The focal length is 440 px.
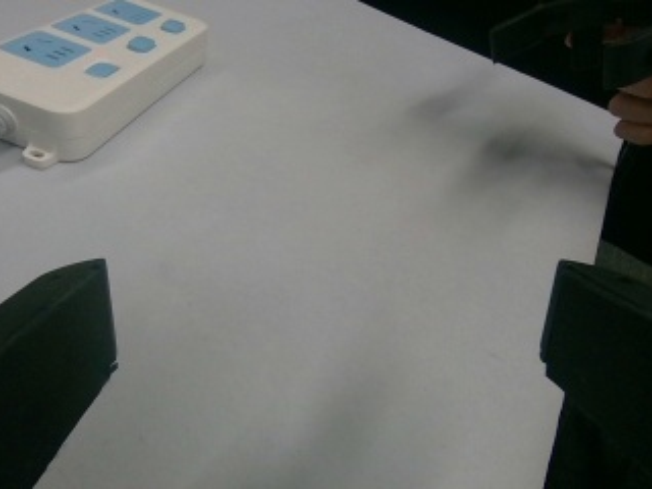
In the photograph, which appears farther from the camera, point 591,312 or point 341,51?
point 341,51

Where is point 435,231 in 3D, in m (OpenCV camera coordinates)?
(0.062, -0.008, 0.260)

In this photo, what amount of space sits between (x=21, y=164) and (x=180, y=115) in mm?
98

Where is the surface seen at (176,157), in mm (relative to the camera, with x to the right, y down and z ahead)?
(-83, -48, 238)

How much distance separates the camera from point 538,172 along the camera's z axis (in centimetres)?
35.8

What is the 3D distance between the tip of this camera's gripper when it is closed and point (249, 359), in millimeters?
69

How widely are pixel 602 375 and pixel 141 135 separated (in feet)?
0.78

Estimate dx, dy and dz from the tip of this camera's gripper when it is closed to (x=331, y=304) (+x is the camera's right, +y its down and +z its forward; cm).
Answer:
(0.2, 1.9, 8.3)

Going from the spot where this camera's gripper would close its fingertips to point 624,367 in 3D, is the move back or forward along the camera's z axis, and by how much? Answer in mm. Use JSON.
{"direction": "back", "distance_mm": 41}

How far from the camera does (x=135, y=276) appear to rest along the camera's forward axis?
0.17m

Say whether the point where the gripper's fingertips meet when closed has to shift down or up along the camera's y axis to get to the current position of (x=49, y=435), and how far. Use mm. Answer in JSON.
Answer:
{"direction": "down", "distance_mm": 22}

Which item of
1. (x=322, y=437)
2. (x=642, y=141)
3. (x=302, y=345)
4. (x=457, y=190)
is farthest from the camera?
(x=642, y=141)

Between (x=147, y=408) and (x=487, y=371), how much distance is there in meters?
0.14

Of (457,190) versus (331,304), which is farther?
(457,190)

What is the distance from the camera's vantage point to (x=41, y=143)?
0.654 ft

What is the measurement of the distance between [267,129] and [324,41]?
194mm

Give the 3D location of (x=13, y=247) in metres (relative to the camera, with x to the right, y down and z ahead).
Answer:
(-0.126, 0.001, 0.166)

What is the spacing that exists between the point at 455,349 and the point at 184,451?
12.2 centimetres

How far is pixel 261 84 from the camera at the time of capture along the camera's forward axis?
0.33 m

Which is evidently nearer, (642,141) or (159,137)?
(159,137)

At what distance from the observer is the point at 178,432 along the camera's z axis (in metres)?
0.14

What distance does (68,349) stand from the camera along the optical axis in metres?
0.07

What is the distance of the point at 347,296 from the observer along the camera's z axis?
0.667ft

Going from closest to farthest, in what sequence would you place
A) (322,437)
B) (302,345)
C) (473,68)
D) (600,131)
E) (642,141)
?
(322,437), (302,345), (642,141), (600,131), (473,68)

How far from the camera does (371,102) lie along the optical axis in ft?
1.19

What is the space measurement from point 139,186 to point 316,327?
0.11m

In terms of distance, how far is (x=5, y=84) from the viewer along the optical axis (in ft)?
0.63
